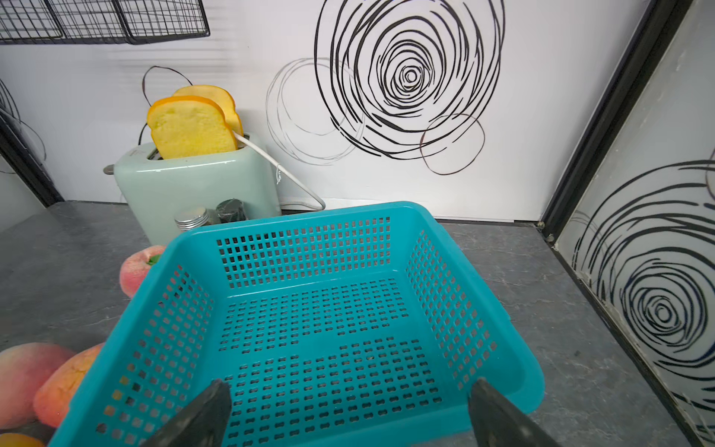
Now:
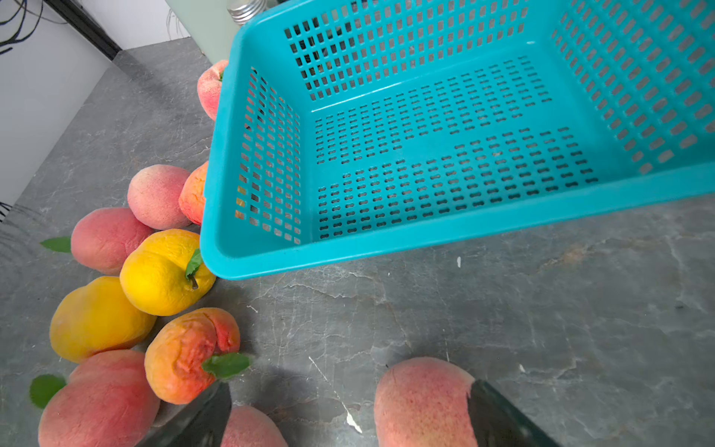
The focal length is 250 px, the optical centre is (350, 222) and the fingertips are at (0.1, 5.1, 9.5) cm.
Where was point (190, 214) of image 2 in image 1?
[42, 413]
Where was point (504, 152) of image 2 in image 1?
[375, 357]
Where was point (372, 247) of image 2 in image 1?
out of view
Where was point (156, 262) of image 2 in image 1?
out of view
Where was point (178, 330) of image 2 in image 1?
out of view
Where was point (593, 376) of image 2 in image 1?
out of view
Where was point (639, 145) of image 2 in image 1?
[454, 365]
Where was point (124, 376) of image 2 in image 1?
out of view
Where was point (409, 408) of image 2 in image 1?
out of view
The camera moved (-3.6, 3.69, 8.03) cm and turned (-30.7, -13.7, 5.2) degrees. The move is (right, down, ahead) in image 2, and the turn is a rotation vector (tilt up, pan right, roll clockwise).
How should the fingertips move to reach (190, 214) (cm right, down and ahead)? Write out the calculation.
In image 1: (42, 413)
Lens distortion: small, but non-square pixels can throw off triangulation
Depth ≈ 25.7 cm
Right of the camera = (x - centre x) · depth / focal length = (190 - 350) · 25.7 / 250 = -16.4 cm
Down from the camera = (y - centre y) · depth / focal length = (214 - 222) · 25.7 / 250 = -0.8 cm
Offset = (right, down, depth) - fingertips = (-16.4, -0.8, 25.7) - (0.1, 5.1, 9.5) = (-16.5, -5.9, 16.2) cm
Would the fingertips close on that exact spot? no
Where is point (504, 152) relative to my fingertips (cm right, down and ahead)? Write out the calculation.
In image 1: (375, 357)
Lens distortion: small
Without the rotation = (375, 357) rotated by (30.7, 13.7, -5.2) degrees = (438, 209)
Disparity in x = 438 - 504 = -66 px
Pixels from centre = 438 - 350 = 88 px
Depth = (focal length · move right - pixels from centre · move ahead) / disparity = (250 · (-3.6) - 88 · 8.03) / (-66) = (-900 - 706.64) / (-66) = -1606.64 / (-66) = 24.3 cm
Right of the camera ≈ 15.1 cm
Down from the camera ≈ -6.4 cm
Offset = (right, down, depth) - fingertips = (15.1, -6.4, 24.3) - (0.1, 5.1, 9.5) = (15.0, -11.5, 14.8) cm
Would the fingertips close on that exact spot? no
